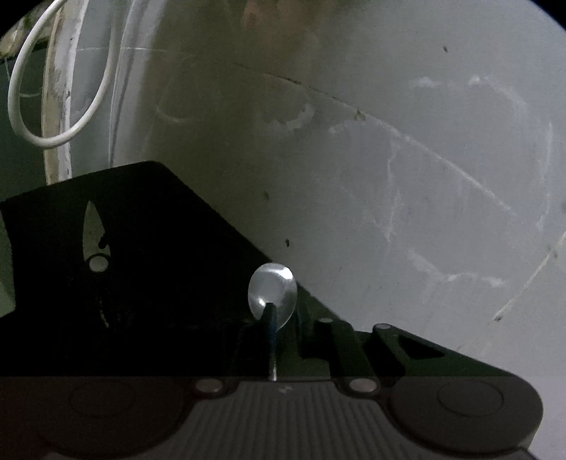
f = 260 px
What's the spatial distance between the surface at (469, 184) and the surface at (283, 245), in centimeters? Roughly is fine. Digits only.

16

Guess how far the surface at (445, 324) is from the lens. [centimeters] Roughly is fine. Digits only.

17

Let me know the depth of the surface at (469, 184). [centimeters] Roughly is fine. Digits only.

13

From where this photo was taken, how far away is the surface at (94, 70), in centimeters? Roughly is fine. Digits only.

30

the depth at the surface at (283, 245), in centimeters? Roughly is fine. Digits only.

23

